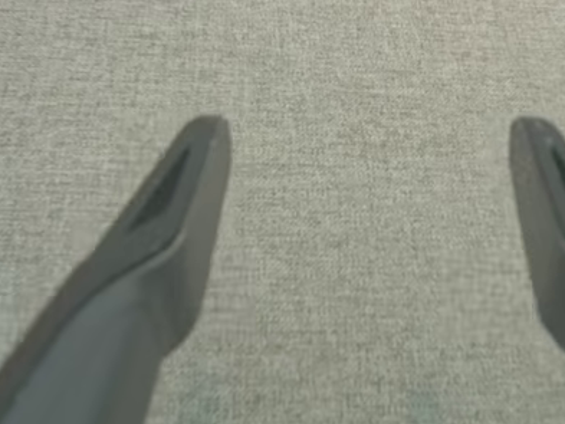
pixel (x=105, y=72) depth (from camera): 0.186 m
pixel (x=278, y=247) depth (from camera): 0.164 m
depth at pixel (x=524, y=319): 0.160 m
